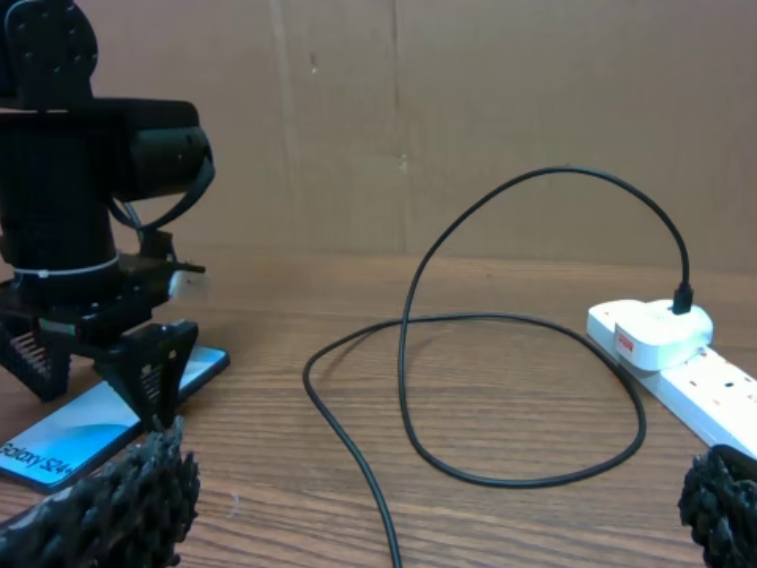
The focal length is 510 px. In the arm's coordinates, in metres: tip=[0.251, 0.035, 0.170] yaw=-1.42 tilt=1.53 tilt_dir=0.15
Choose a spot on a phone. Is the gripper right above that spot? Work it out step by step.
Phone: at (84, 433)
Where the gripper would land: below the image
Offset right in the image ≈ -0.262 m
Offset up in the image ≈ 0.198 m
Image right, in the arm's axes = (cos(yaw), sin(yaw)) = (cos(-1.42), sin(-1.42)) = (0.150, -0.989)
Image up, in the arm's axes = (-sin(yaw), cos(yaw)) = (0.989, 0.150)
Move = offset right · image right + offset up · image up = -0.262 · (0.150, -0.989) + 0.198 · (0.989, 0.150) = (0.157, 0.289) m
New position = tip + move = (0.251, 0.035) + (0.157, 0.289) = (0.408, 0.324) m
Length of the move = √(0.157² + 0.289²) = 0.329 m
Lined up (within 0.02 m)? 0.329 ≥ 0.02, so no
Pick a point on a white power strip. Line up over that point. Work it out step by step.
White power strip: at (732, 411)
Where the gripper would land: below the image
Offset right in the image ≈ 0.178 m
Offset up in the image ≈ 0.190 m
Image right, in the arm's axes = (cos(yaw), sin(yaw)) = (cos(-1.42), sin(-1.42)) = (0.150, -0.989)
Image up, in the arm's axes = (-sin(yaw), cos(yaw)) = (0.989, 0.150)
Move = offset right · image right + offset up · image up = 0.178 · (0.150, -0.989) + 0.190 · (0.989, 0.150) = (0.215, -0.148) m
New position = tip + move = (0.251, 0.035) + (0.215, -0.148) = (0.466, -0.113) m
Length of the move = √(0.215² + (-0.148)²) = 0.261 m
Already lined up (within 0.02 m)? 0.261 ≥ 0.02, so no
